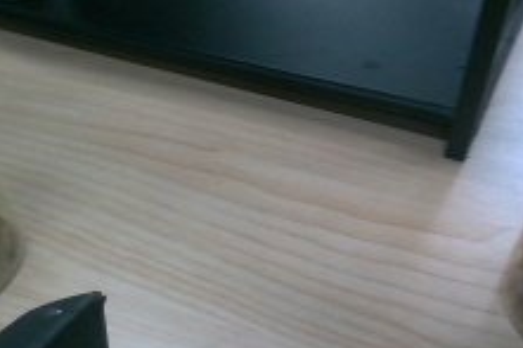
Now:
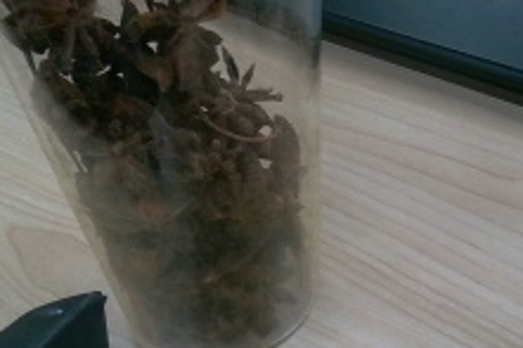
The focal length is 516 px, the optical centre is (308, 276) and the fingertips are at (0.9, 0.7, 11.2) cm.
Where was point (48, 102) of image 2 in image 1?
out of view
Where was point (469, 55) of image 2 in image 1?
[168, 46]
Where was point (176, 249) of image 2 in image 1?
out of view
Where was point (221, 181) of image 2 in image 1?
out of view
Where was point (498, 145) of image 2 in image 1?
[210, 124]
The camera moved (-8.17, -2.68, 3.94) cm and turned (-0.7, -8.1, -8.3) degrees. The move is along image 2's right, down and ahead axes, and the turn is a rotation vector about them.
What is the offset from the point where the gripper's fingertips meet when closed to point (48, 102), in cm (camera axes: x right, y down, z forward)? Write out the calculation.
Same point in image 1: out of view, so can't triangulate
Depth by eye ≈ 10.1 cm
Right of the camera = (x - centre x) * depth / focal length = (48 - 308) * 10.1 / 516 = -5.1 cm
Down from the camera = (y - centre y) * depth / focal length = (102 - 276) * 10.1 / 516 = -3.4 cm
From the fingertips = (right, down, depth) - fingertips = (-5.1, -3.4, 10.1) - (0.9, 0.7, 11.2) = (-6.0, -4.1, -1.1) cm
Between the fingers? no
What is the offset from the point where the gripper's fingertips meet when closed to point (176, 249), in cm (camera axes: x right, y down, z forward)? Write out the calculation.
Same point in image 1: out of view, so can't triangulate
Depth by eye ≈ 12.3 cm
Right of the camera = (x - centre x) * depth / focal length = (176 - 308) * 12.3 / 516 = -3.1 cm
Down from the camera = (y - centre y) * depth / focal length = (249 - 276) * 12.3 / 516 = -0.6 cm
From the fingertips = (right, down, depth) - fingertips = (-3.1, -0.6, 12.3) - (0.9, 0.7, 11.2) = (-4.0, -1.3, 1.1) cm
Between the fingers? maybe
